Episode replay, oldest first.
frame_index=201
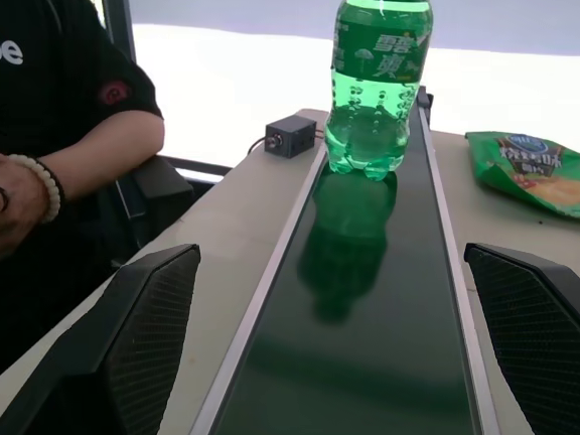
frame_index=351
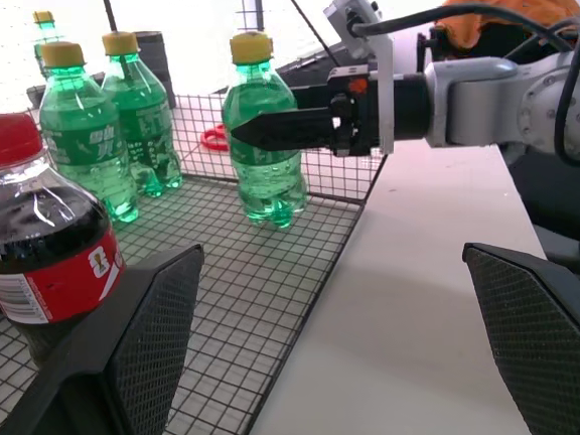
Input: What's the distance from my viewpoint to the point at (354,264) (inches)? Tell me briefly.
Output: 12.7 inches or so.
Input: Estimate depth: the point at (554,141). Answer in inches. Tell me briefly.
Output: About 9.6 inches.
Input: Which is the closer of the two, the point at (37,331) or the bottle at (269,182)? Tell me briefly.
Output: Going with the point at (37,331).
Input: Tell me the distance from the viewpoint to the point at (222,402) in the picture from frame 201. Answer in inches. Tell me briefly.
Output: Looks like 5.1 inches.
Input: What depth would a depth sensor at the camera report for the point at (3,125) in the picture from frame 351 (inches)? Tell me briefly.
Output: The depth is 6.8 inches.
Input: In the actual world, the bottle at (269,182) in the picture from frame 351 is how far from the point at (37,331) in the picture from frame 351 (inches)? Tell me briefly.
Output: It's about 7.7 inches.
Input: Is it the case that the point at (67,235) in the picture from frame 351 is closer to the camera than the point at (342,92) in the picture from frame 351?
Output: yes
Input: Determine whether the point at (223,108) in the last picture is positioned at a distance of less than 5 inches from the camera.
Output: no
